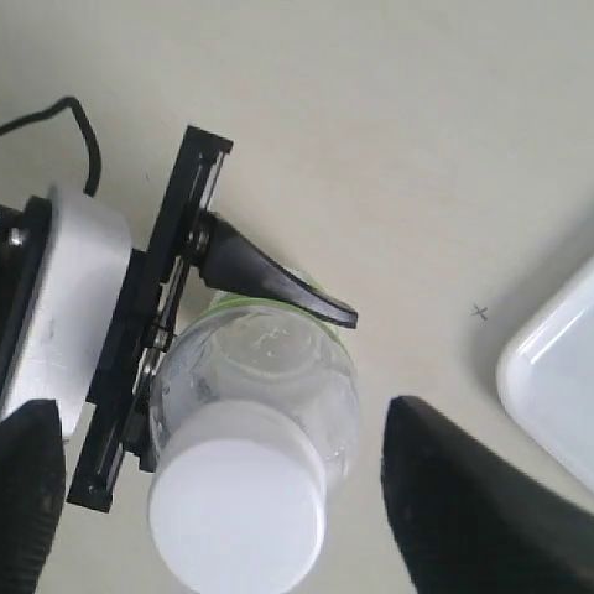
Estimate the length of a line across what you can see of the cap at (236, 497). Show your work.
True size ≈ 3.9 cm
Endpoints: (150, 497), (324, 497)
Apparent size = 324 - 150 = 174 px
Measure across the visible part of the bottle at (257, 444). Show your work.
True size ≈ 6.1 cm
Endpoints: (153, 443), (355, 445)
Apparent size = sqrt((355 - 153)^2 + (445 - 443)^2) = 202 px
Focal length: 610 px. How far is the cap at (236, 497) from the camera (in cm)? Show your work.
Distance = focal length * true size / apparent size = 610 * 3.9 / 174 = 13.7 cm
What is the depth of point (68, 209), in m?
0.164
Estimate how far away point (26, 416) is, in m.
0.106
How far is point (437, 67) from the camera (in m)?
0.348
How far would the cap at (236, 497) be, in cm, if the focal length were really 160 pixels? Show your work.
Distance = focal length * true size / apparent size = 160 * 3.9 / 174 = 3.6 cm
